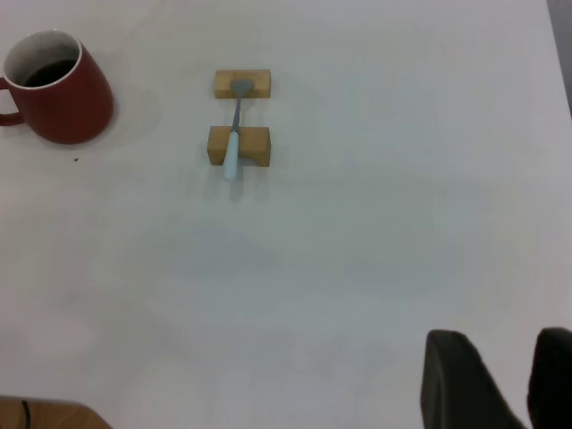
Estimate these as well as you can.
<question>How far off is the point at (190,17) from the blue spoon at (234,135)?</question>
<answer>8.7 inches</answer>
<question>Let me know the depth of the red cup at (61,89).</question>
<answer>20.5 inches</answer>
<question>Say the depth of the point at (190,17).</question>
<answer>26.2 inches</answer>
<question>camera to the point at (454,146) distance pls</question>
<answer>21.9 inches</answer>
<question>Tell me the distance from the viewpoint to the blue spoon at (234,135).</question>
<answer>21.0 inches</answer>
